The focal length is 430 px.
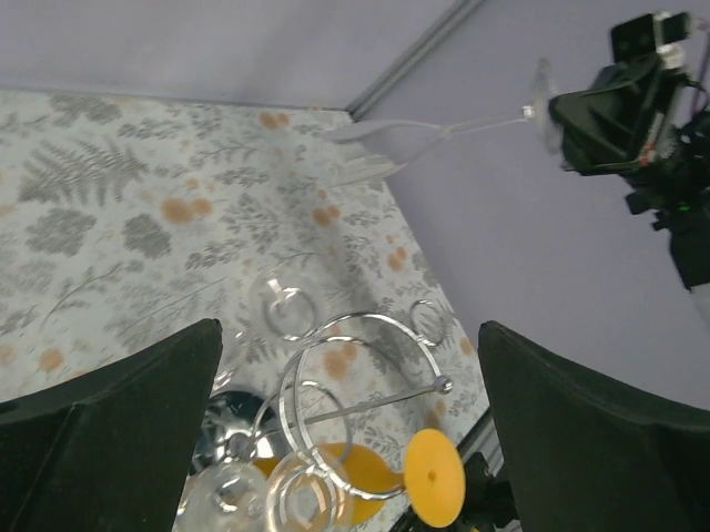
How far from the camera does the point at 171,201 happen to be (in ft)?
1.910

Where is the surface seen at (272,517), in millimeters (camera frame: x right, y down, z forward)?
(-70, 201, 350)

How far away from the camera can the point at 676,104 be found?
0.360 m

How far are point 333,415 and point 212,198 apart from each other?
0.354 metres

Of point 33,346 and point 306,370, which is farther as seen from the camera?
point 306,370

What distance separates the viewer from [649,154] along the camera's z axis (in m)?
0.349

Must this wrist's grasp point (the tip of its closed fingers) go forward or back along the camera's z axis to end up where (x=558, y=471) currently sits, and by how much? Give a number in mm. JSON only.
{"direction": "back", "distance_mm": 59}

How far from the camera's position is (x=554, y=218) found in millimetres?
817

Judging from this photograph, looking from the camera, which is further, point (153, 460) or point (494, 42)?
point (494, 42)

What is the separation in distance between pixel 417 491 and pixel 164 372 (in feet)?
0.970

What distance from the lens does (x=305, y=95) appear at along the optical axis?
851 mm

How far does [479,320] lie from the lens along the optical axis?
0.949m

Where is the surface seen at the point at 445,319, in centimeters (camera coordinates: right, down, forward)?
(18.3, 10.0, 90.4)

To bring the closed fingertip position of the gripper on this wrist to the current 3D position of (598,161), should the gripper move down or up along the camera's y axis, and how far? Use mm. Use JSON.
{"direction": "up", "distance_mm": 114}

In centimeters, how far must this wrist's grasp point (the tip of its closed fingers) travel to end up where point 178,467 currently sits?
6.6

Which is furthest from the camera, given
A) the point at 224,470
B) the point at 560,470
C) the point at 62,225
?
the point at 62,225

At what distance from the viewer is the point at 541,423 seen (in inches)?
3.88

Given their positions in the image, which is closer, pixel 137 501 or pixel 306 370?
pixel 137 501

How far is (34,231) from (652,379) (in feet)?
3.185

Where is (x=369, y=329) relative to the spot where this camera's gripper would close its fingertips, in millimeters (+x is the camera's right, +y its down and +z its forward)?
(24, 80, 590)

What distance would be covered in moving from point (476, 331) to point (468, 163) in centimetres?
36.1

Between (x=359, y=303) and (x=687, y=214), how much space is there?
0.475 meters

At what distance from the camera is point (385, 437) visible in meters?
0.665

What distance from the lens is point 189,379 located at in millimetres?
120

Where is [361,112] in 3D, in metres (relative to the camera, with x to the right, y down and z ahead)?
(0.007, -0.369, 0.997)

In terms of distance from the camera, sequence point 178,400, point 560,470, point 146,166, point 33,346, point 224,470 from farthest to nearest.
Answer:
1. point 146,166
2. point 33,346
3. point 224,470
4. point 178,400
5. point 560,470

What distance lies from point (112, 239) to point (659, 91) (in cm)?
57.9
